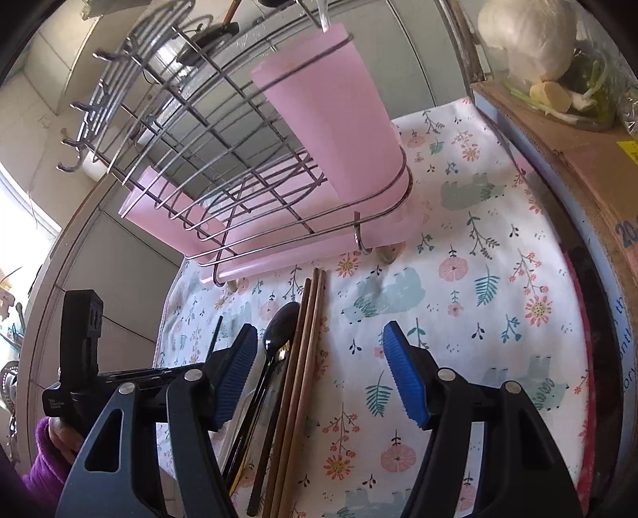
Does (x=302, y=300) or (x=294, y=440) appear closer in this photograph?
(x=294, y=440)

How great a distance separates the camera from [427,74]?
0.566m

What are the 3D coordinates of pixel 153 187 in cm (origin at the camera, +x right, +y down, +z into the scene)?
(-16.7, -7.6, 19.6)

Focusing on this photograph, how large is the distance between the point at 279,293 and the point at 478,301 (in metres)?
0.179

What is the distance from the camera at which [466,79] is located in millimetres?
245

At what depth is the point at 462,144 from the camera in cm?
20.6

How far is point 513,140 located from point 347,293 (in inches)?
10.52

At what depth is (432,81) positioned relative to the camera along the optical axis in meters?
0.583

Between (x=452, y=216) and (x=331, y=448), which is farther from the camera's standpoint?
(x=452, y=216)

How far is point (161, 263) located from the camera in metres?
0.899

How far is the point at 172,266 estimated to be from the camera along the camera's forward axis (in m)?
0.947

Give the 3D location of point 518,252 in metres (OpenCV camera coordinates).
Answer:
(0.146, -0.008, 0.137)

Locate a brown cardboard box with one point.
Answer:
(579, 159)

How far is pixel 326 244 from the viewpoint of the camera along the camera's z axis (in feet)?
0.645

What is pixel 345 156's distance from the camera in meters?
0.136

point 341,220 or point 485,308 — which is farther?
point 341,220

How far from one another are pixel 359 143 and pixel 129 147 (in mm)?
1497

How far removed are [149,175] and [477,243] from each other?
305 millimetres
